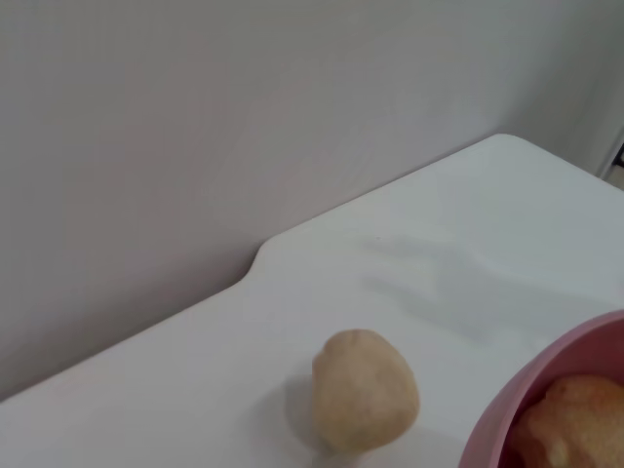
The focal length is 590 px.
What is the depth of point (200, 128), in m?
0.336
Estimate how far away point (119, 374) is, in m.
0.333
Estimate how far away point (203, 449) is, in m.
0.306
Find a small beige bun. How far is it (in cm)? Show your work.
Pixel: (366, 391)
Endpoints: (312, 391), (417, 391)
Size in the image = 417 - 312 = 105 px
Physical size ≈ 5.4 cm
Distance = focal length · physical size / size in the image = 590 · 5.4 / 105 = 30.3 cm
